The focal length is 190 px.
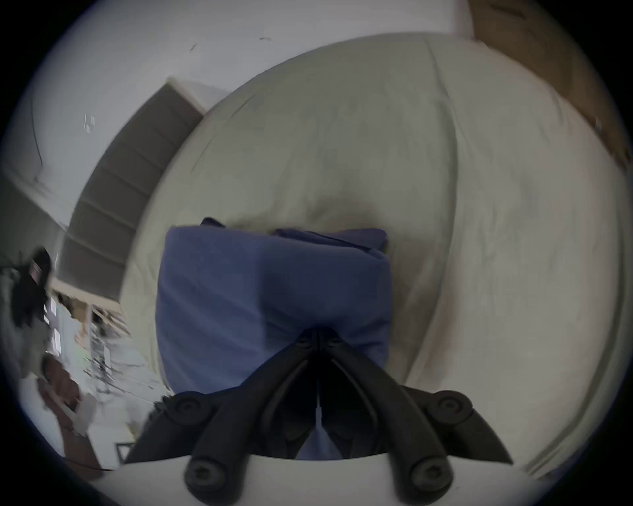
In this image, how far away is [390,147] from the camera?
4.95 inches

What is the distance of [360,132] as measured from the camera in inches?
5.59

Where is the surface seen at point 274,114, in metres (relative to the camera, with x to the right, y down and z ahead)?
(-0.063, -0.207, 0.224)

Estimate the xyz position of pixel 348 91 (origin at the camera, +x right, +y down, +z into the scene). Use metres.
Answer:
(0.040, -0.203, 0.175)

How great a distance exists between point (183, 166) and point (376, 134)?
0.457 metres

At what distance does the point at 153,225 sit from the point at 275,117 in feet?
1.258

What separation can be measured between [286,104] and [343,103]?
107mm

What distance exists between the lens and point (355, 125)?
0.484 feet

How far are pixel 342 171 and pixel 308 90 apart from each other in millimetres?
205

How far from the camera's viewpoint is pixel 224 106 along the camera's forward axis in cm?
42.0

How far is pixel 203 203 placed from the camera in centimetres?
22.0

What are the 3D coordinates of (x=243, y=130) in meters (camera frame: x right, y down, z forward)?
(-0.118, -0.198, 0.247)

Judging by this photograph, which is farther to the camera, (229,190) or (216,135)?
(216,135)

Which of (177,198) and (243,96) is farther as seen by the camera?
(243,96)

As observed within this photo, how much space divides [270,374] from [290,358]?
1.3 centimetres

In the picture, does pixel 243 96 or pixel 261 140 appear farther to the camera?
pixel 243 96

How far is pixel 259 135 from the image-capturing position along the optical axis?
21.4 cm

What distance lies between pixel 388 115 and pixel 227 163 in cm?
21.4

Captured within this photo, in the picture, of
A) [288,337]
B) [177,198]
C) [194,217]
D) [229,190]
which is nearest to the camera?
[288,337]

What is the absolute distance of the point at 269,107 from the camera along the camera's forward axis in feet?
0.805

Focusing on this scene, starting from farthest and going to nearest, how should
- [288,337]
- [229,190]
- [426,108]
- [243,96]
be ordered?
[243,96], [229,190], [426,108], [288,337]

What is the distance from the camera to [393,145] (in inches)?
4.91

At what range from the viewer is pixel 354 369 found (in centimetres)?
6.6
